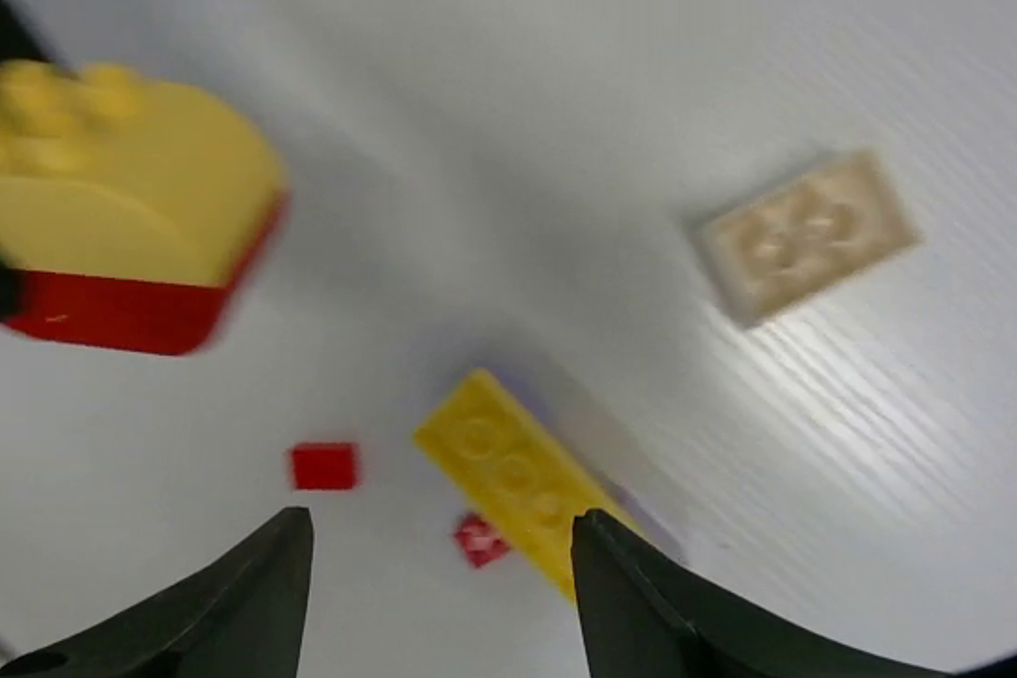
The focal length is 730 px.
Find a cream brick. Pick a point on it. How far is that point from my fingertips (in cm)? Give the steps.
Where the fingertips would meet: at (440, 526), depth: about 14.9 cm
Cream brick: at (810, 236), depth: about 21.4 cm
Forward = object depth - fingertip depth = 21.4 - 14.9 = 6.5 cm
Right of the fingertips: about 10.8 cm
Down from the fingertips: about -7.6 cm
Straight-line distance = sqrt(forward^2 + right^2 + down^2) = sqrt(6.5^2 + 10.8^2 + (-7.6)^2) = 14.7 cm
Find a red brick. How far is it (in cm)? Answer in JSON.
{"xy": [110, 308], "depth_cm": 13.2}
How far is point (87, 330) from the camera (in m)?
0.137
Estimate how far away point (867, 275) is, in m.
0.218
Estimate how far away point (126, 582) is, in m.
0.308
